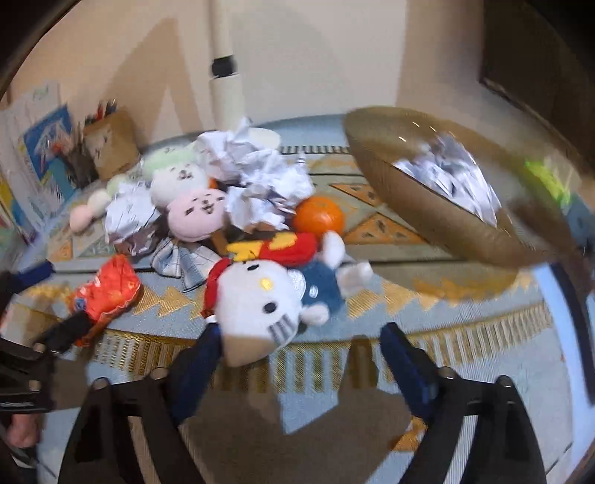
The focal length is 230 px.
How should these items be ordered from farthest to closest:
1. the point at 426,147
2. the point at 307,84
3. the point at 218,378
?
1. the point at 307,84
2. the point at 426,147
3. the point at 218,378

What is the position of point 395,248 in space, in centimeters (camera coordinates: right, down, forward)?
(7.9, -1.1, 17.7)

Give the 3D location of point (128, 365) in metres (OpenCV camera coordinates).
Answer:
(-0.120, 0.072, 0.116)

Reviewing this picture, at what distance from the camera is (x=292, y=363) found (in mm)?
124

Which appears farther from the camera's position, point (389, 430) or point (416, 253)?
point (416, 253)

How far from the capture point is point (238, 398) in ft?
0.362

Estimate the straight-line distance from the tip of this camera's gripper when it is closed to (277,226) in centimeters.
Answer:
6.5

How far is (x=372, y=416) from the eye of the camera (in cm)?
10.2

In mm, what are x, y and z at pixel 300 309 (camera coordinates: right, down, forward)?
(1, 24, 116)

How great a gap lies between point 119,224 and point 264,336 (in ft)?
0.444

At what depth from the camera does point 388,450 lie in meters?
0.087

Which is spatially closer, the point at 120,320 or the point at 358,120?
the point at 120,320

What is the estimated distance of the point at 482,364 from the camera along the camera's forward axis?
110mm

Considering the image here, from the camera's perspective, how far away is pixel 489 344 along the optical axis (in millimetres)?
118

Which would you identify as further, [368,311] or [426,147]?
[426,147]

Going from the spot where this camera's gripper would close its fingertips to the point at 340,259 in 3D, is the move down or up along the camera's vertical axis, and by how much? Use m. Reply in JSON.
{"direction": "up", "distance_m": 0.038}

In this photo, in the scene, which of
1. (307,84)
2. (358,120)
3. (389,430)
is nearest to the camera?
(389,430)

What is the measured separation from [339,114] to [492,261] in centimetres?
33.9

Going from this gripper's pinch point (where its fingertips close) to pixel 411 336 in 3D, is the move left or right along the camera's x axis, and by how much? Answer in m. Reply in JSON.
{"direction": "right", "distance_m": 0.071}

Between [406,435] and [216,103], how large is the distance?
391 millimetres

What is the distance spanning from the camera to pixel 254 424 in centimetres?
10.1

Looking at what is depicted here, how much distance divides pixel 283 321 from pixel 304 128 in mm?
343

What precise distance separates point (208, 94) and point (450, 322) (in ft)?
1.461

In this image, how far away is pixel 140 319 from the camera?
13.9 cm

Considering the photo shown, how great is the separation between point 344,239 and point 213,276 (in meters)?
0.106

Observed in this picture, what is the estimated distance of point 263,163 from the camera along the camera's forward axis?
18.1 cm

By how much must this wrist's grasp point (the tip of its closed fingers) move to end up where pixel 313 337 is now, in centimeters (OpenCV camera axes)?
(0.8, 0.9, 0.5)
